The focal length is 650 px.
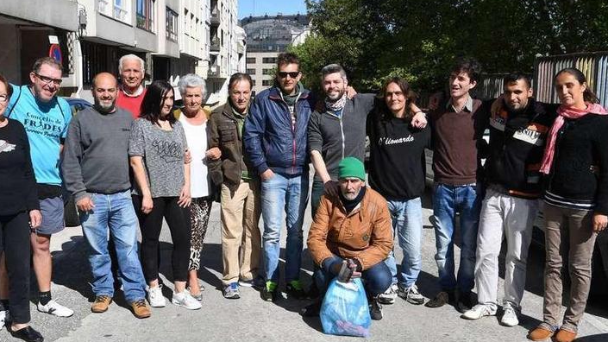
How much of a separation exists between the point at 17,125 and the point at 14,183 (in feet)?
1.31

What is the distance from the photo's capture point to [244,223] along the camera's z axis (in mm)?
5750

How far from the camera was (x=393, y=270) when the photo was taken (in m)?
5.44

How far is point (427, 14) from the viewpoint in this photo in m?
22.3

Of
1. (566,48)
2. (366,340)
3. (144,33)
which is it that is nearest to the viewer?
(366,340)

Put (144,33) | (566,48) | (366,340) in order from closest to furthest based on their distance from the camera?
(366,340) → (566,48) → (144,33)

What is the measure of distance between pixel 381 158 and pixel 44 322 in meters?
2.94

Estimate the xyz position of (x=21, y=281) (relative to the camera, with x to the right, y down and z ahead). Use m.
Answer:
(-1.95, 0.76, 4.39)

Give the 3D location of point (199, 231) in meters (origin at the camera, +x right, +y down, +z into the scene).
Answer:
(-0.89, 0.51, 5.48)

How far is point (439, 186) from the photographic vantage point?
17.6 feet

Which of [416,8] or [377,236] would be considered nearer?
[377,236]

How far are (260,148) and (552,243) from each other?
93.1 inches

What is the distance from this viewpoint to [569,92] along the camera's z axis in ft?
15.2

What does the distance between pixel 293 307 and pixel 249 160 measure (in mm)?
1278

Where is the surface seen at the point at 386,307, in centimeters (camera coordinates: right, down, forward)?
(68, 113, 540)

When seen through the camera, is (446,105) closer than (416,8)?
Yes

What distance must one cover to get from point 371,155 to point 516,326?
175cm

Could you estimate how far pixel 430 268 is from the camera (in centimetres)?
676

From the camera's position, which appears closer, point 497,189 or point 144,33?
point 497,189

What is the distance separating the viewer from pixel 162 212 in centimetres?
516

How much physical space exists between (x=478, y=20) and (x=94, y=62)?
13541 millimetres

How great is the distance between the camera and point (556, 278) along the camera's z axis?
478 cm

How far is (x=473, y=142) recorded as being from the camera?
206 inches
